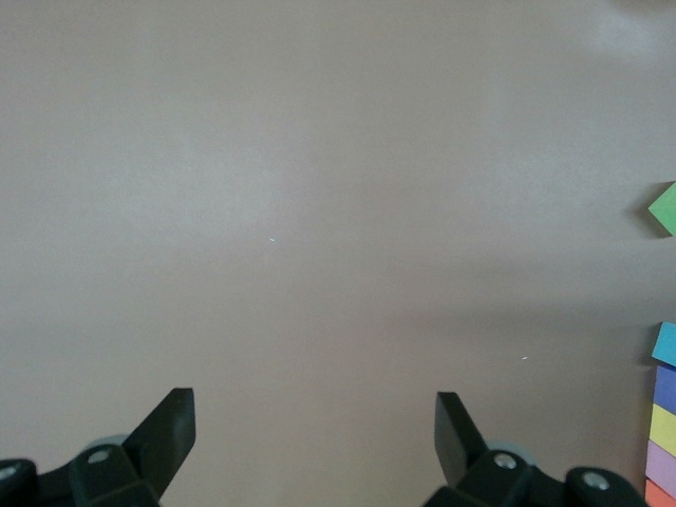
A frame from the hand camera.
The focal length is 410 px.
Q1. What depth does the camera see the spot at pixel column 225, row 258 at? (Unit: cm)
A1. Roughly 63.5 cm.

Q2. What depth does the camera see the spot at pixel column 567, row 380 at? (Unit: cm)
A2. Roughly 64.7 cm.

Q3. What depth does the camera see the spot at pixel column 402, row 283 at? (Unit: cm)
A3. Roughly 63.6 cm.

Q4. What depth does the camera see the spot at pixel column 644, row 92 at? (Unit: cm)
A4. Roughly 60.9 cm.

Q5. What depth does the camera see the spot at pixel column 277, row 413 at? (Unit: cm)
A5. Roughly 65.6 cm.

